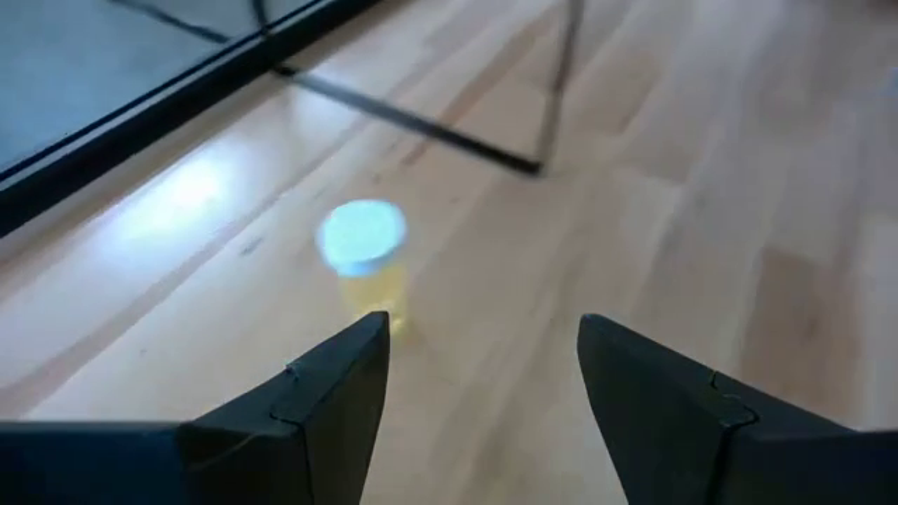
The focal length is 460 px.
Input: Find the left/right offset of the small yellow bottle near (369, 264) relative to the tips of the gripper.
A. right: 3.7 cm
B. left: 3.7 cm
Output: B
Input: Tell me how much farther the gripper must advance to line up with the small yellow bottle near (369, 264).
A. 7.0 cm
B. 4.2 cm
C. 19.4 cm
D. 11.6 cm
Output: B
